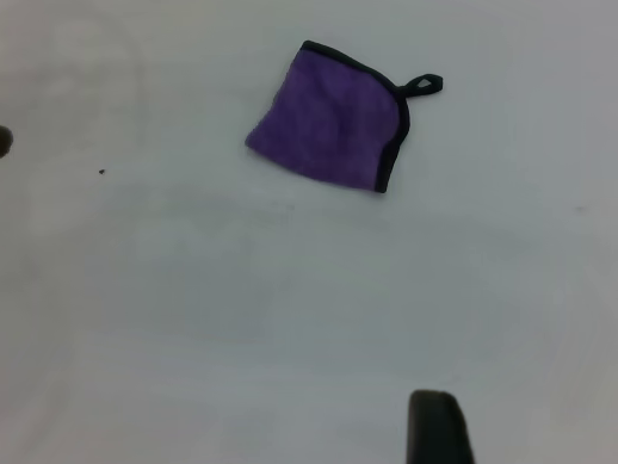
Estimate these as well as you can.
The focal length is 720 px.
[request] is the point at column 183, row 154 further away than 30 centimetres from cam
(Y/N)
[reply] Y.
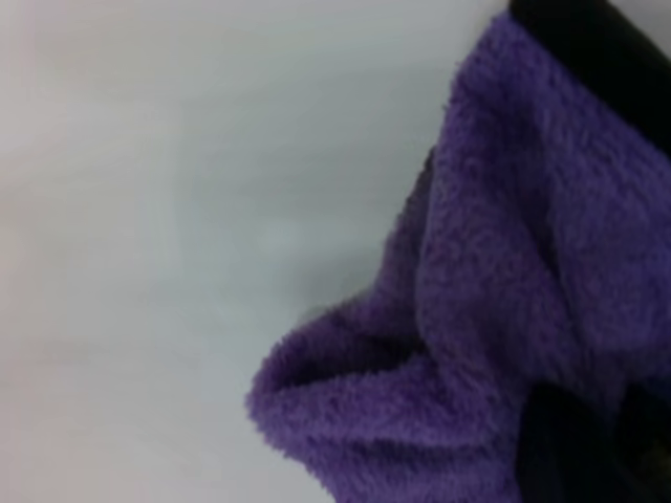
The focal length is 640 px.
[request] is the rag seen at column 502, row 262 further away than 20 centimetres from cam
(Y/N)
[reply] N.
